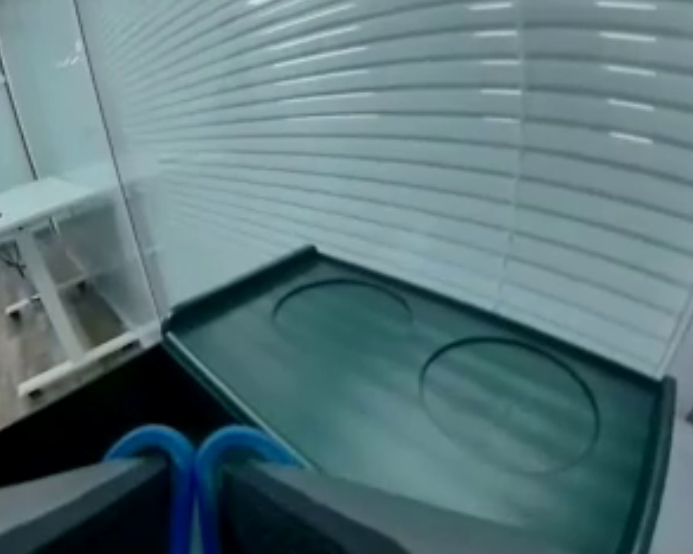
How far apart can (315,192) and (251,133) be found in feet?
0.429

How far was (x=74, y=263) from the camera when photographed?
6.768 ft

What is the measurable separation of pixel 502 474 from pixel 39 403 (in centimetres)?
167.2

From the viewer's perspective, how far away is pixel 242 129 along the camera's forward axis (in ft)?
1.551

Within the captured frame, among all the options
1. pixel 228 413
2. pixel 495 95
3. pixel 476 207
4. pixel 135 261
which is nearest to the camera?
pixel 228 413

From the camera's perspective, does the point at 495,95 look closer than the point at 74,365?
Yes

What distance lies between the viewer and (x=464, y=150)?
12.51 inches

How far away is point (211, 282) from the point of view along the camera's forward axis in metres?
0.723

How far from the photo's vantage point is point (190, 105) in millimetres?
520

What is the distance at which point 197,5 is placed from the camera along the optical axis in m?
0.409

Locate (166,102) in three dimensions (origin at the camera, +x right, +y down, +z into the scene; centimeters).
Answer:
(-30.5, -32.7, 55.4)

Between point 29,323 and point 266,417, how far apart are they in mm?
2253

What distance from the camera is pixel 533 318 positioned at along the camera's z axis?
13.31 inches

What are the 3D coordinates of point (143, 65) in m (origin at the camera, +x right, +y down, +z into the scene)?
(-0.357, -0.421, 0.548)

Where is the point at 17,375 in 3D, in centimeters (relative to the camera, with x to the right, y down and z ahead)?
(-151.4, 49.8, 117.3)

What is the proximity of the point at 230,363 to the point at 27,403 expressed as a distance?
1601mm

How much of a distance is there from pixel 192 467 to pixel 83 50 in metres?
1.051

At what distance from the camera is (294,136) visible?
1.390 feet

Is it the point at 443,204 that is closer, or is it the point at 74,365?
the point at 443,204

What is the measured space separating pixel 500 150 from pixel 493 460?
0.800 feet

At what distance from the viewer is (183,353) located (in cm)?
18.9

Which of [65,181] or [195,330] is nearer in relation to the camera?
[195,330]

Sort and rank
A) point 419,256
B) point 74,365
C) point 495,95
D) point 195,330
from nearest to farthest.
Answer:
point 195,330 < point 495,95 < point 419,256 < point 74,365
